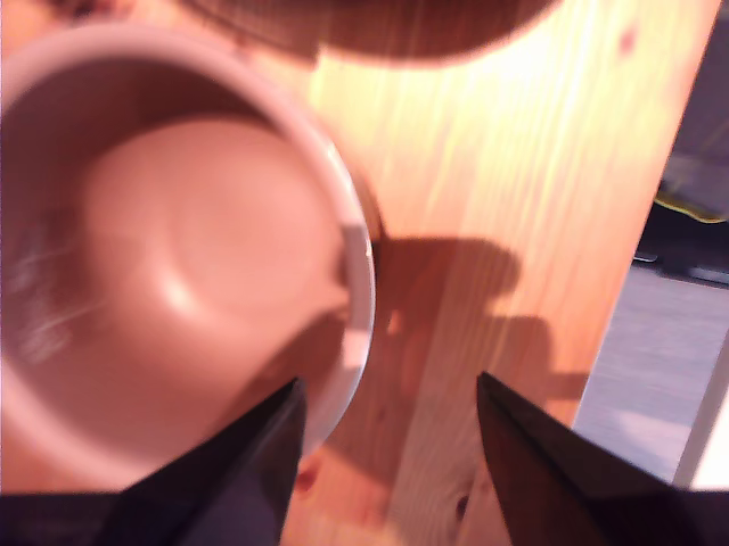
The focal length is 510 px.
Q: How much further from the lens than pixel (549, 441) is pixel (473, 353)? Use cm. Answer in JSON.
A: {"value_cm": 20.1}
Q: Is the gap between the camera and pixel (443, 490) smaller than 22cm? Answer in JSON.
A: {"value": false}
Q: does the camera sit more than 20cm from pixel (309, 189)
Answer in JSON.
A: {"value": true}
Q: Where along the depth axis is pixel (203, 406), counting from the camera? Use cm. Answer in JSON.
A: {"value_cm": 26.8}
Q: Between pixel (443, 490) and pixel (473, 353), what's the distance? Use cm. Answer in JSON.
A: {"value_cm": 9.1}
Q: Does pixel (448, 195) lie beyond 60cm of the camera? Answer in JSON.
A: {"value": false}
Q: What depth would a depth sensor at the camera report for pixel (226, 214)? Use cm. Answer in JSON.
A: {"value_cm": 29.2}
